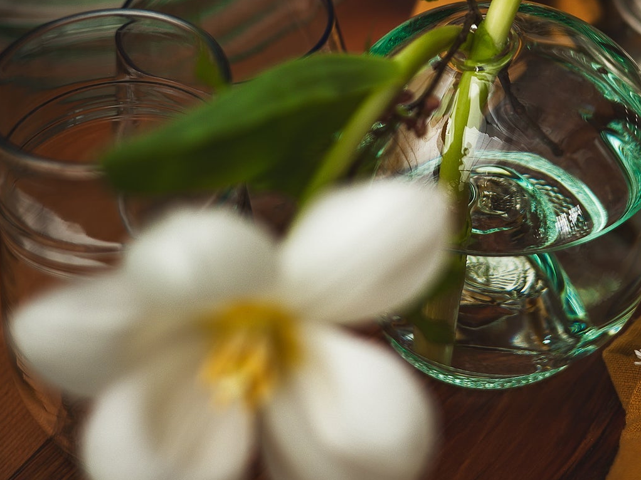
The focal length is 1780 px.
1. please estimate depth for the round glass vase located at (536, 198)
456 mm.
